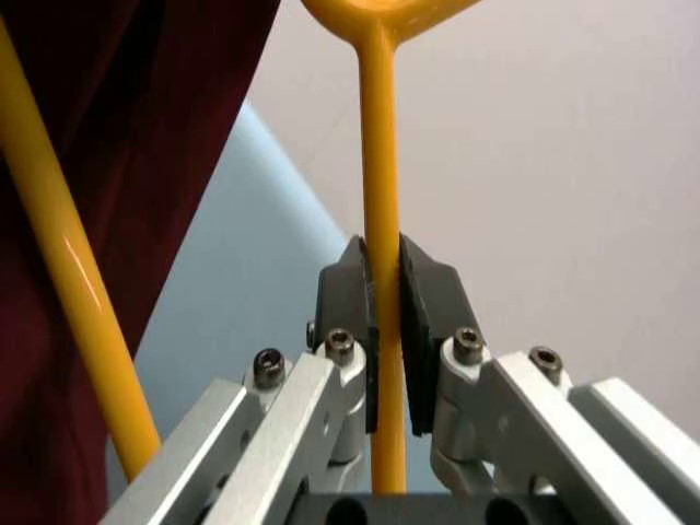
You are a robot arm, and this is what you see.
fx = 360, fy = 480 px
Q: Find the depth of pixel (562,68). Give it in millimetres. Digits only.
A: 584
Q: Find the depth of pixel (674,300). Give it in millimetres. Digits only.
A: 547
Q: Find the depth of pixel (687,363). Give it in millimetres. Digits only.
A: 541
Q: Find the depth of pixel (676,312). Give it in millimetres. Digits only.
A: 546
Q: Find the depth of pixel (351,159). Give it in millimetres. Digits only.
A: 652
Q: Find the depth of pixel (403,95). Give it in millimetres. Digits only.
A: 637
